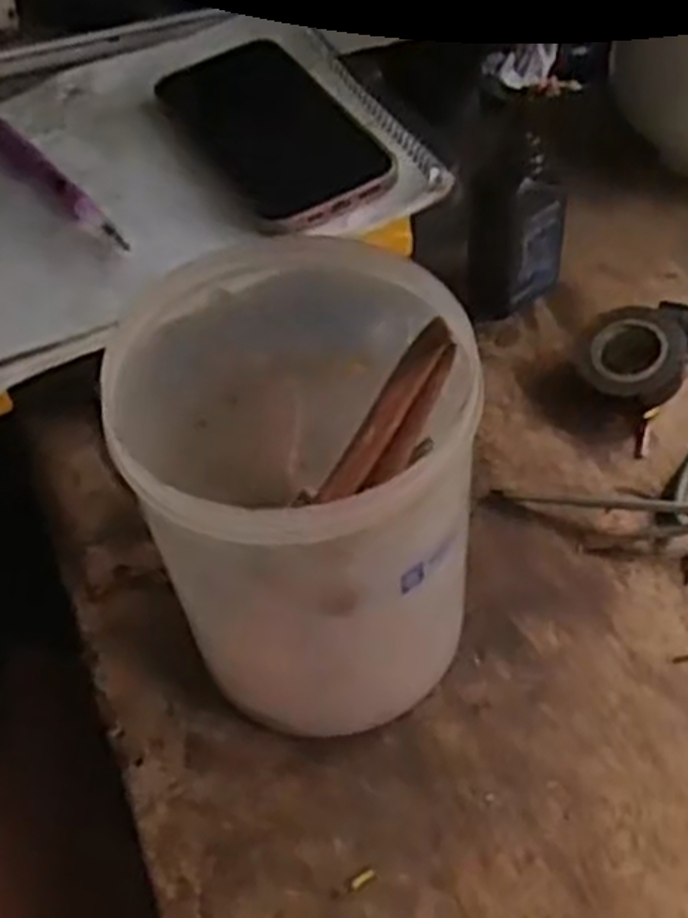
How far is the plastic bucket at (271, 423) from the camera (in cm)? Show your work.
Edge pixels: (290, 238), (293, 734)
Actual span ≈ 21.0 cm
Span in pixels = √((293 − 290)² + (734 − 238)²) = 496 px
Focal length ≈ 1060 px
Depth = focal length × actual span / span in pixels = 1060 × 21.0 / 496 = 44.9 cm
